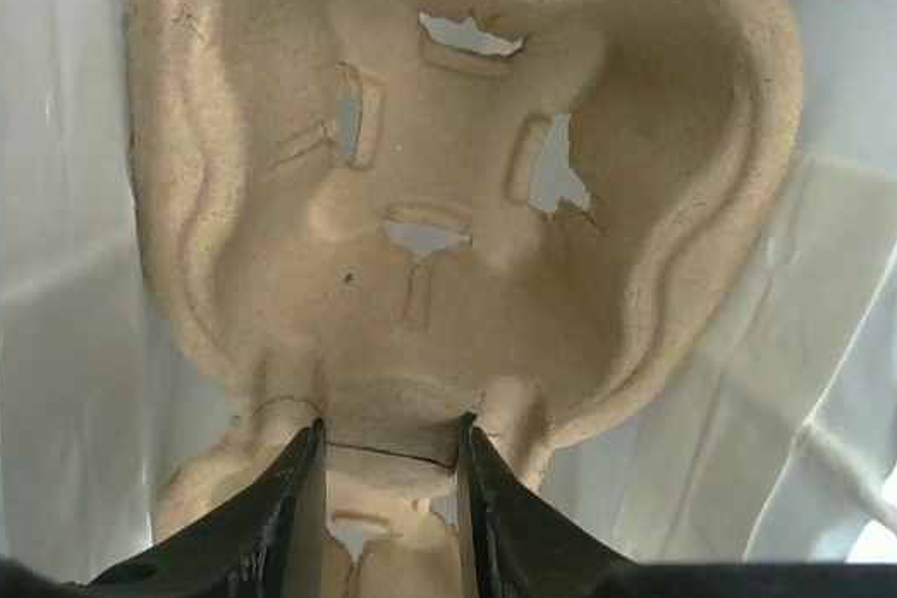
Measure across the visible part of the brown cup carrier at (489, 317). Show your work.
True size ≈ 10.3 cm
Opposite edges: (167, 317), (708, 317)
Size in pixels = 708 − 167 = 541 px
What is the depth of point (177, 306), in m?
0.13
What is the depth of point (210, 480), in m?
0.15
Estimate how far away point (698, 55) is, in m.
0.11
